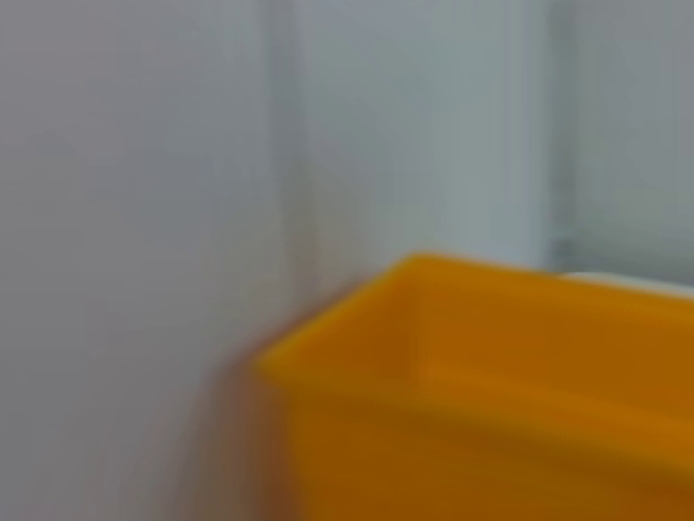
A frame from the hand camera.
Calculate the distance from the spot at column 593, row 447 to the spot at column 388, row 224. Use centimetres. No need to be exact.
25

depth of the trash can at column 575, row 442
Use centimetres. No need to be exact.
37

Which lies at a shorter distance from the camera: the spot at column 593, row 447 or the spot at column 602, row 397?
spot at column 593, row 447

Give me the depth of the spot at column 543, row 237. Use centimetres. No need to be exact.
86

Let me check the distance from the trash can at column 575, row 442 to the spot at column 602, row 397. Use centimetres. No need to be exact.
14

How far off is the spot at column 543, row 237 from the spot at column 639, row 402? Use centimetres. No need to be exact.
37

Find the depth of the spot at column 491, row 280. Use centimetres. No need to be exact.
52

